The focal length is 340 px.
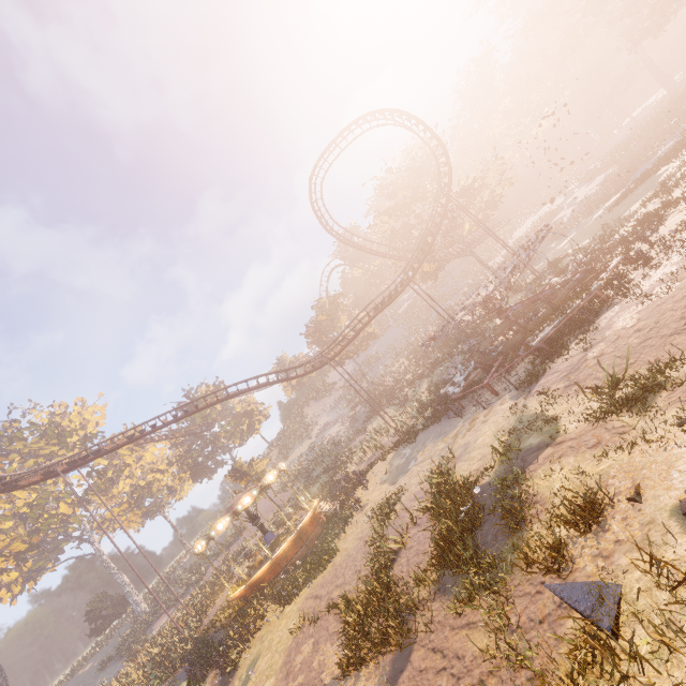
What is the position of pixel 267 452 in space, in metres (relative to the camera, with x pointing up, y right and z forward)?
(-22.78, -15.67, 71.12)

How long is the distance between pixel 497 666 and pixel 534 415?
25.6 feet

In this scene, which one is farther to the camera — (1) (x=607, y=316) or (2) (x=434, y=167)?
(2) (x=434, y=167)

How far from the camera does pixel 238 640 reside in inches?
641

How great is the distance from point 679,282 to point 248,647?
21690mm

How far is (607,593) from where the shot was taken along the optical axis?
5043mm

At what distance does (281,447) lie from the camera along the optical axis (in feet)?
216

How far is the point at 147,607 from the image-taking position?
45.4 meters

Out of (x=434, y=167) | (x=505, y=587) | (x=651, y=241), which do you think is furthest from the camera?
(x=434, y=167)

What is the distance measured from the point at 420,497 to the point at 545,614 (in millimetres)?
8275

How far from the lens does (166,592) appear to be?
47.8m

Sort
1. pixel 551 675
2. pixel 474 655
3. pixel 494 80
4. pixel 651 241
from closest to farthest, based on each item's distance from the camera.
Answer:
pixel 551 675
pixel 474 655
pixel 651 241
pixel 494 80

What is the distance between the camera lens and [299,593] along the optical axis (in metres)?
16.0

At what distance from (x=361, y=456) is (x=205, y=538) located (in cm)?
1523

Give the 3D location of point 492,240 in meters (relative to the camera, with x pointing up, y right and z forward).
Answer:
(22.05, 32.20, 73.88)

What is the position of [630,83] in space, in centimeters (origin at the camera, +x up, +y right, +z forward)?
(4237, 4691, 5591)

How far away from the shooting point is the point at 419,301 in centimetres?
7862

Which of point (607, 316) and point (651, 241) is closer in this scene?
point (607, 316)

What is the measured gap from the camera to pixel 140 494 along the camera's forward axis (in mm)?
52031

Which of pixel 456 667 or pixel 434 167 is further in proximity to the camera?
pixel 434 167

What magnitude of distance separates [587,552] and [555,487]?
84.7 inches

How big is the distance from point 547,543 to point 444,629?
2888mm

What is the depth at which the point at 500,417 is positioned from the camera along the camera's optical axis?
14.0m
